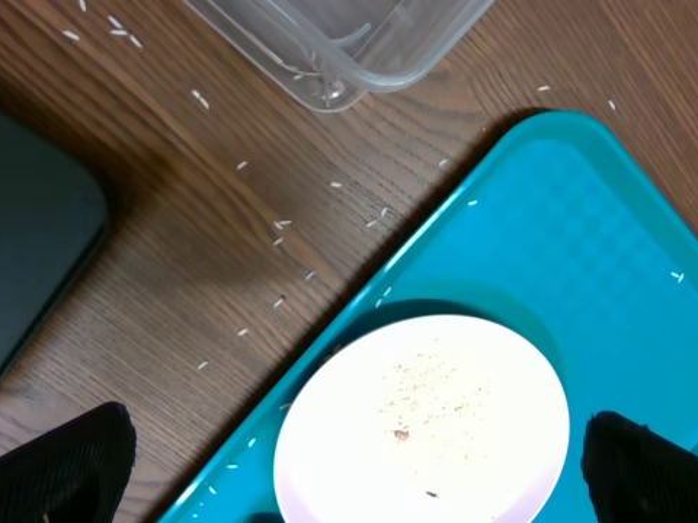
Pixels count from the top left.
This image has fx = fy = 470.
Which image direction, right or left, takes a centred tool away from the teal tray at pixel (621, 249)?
Left
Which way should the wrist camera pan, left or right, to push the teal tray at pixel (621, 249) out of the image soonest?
Left
